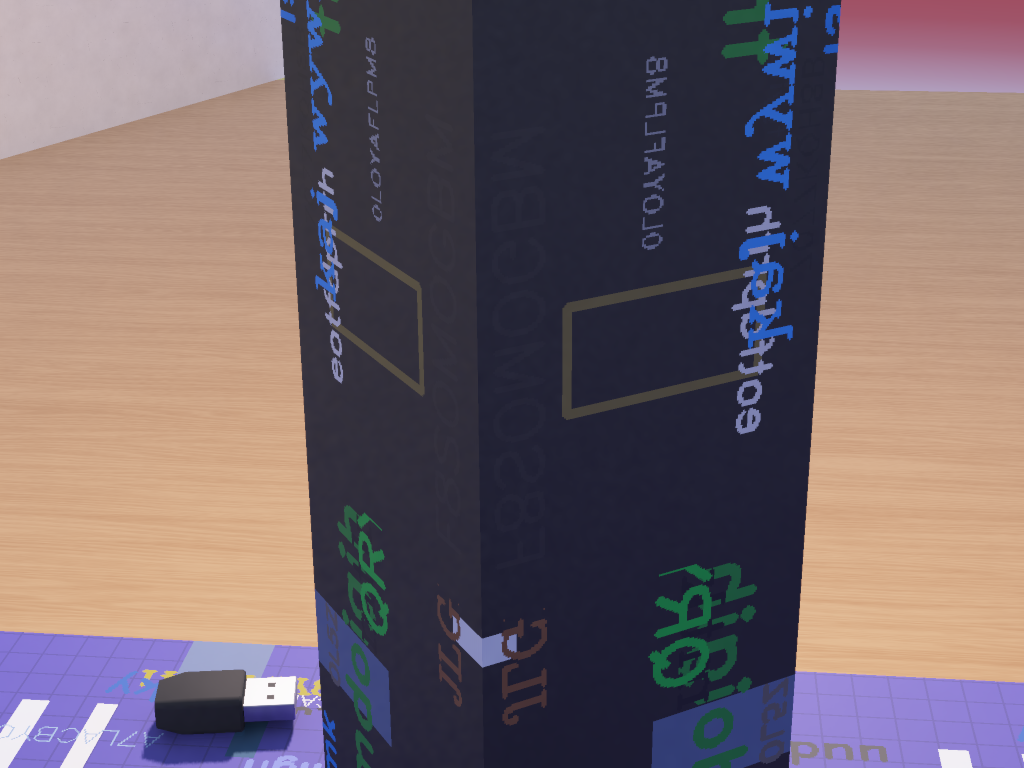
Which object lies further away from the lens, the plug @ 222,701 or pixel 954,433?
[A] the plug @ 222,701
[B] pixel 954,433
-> B
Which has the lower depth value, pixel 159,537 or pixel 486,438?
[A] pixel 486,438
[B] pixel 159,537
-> A
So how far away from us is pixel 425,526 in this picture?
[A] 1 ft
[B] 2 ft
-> A
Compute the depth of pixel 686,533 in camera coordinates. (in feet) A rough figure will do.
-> 1 ft
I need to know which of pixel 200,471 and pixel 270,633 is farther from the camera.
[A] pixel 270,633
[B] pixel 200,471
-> B
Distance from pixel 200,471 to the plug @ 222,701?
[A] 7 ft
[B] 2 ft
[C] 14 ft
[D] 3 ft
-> A
